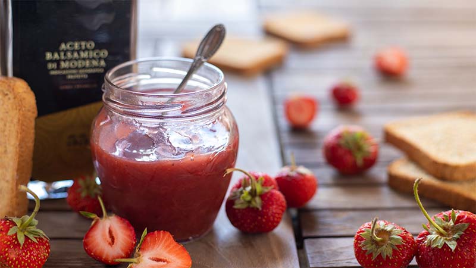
The toast slice at (244,54) is it farther from camera than the red strawberry at (108,237)? yes
i need the depth for the glass jar around 51.1 cm
Can you estimate how far the toast slice at (244,54) is from the metal spoon at (204,52)? around 25.5 cm
